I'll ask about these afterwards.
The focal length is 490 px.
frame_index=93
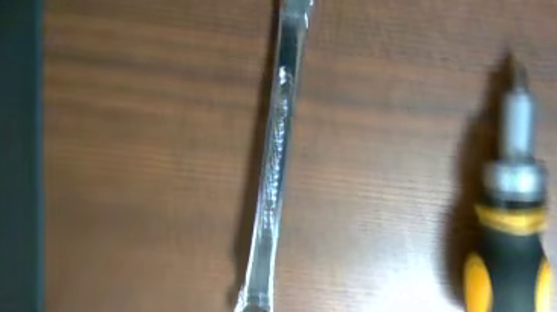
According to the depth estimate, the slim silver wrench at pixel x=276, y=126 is 19.7 cm from the camera.
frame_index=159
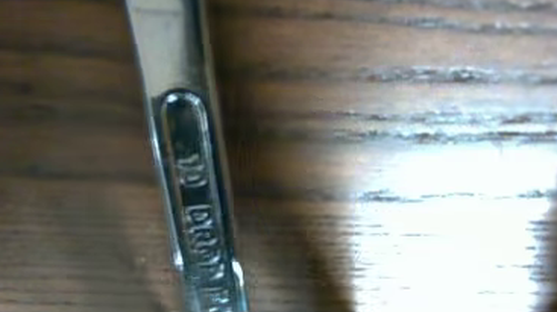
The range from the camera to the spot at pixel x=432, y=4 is 6.9 cm.
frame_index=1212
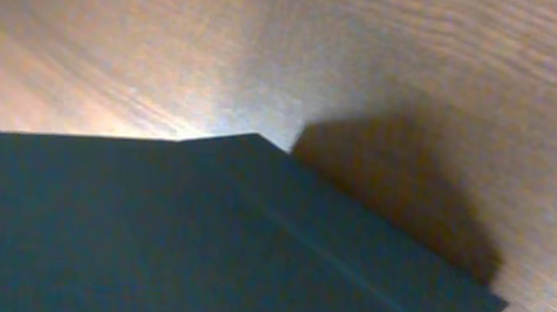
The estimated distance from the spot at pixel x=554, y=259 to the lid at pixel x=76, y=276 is 25.6 cm.
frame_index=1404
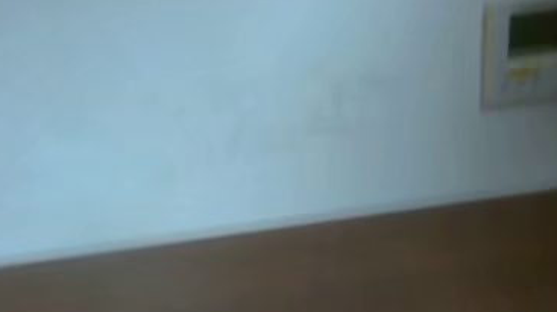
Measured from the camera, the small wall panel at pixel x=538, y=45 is 62.5 cm away.
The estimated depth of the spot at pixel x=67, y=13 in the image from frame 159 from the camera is 6.7 cm.
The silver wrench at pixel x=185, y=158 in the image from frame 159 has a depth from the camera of 7.5 cm.
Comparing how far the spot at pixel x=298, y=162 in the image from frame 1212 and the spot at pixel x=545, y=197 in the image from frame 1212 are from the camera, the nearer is the spot at pixel x=545, y=197 in the image from frame 1212.
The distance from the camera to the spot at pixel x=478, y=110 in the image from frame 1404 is 66.3 cm.
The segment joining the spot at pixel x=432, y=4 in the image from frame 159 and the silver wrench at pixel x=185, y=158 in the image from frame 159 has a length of 4.1 cm.
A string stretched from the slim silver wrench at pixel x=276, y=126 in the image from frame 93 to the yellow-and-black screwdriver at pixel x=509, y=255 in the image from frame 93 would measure 10.1 cm.
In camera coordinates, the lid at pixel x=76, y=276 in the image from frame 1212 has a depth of 15.9 cm.
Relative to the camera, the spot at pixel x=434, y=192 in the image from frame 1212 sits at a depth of 32.3 cm.
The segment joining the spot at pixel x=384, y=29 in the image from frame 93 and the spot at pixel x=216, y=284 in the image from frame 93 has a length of 12.8 cm.
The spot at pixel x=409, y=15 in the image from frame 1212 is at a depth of 33.1 cm.
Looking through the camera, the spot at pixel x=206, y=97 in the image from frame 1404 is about 62.2 cm away.
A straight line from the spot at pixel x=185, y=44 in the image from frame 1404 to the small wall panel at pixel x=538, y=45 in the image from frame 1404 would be 43.3 cm long.
